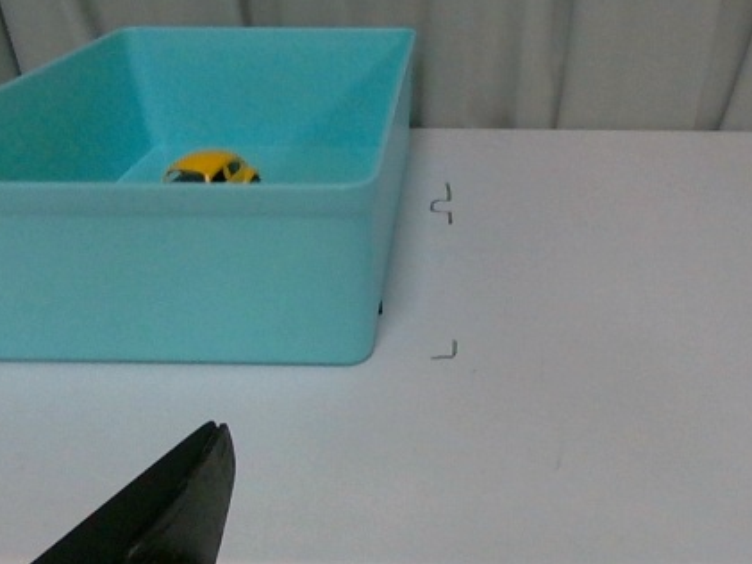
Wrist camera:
State the lateral offset of the open turquoise plastic bin located at (143, 270) with respect to the gripper tips.
=> That's 15.0 centimetres left.
How far is it, along the gripper's heading, from the fingertips to the open turquoise plastic bin located at (143, 270)?
=> Approximately 21.6 centimetres.
